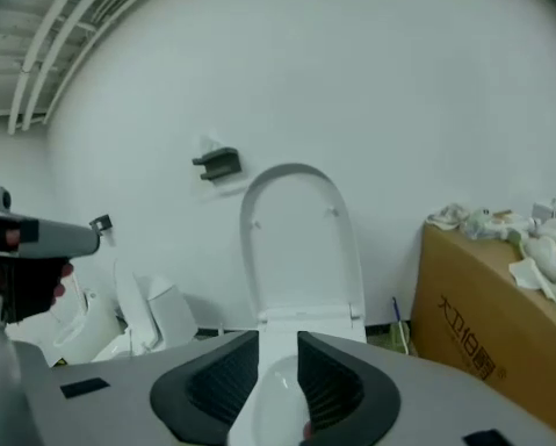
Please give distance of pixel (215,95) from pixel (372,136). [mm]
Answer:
Roughly 653 mm
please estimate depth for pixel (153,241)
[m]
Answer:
Roughly 0.953 m
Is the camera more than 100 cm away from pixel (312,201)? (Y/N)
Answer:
N
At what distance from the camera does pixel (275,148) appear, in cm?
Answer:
Roughly 67.6 cm
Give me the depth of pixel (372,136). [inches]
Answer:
Roughly 22.9 in
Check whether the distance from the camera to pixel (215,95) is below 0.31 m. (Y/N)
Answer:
N
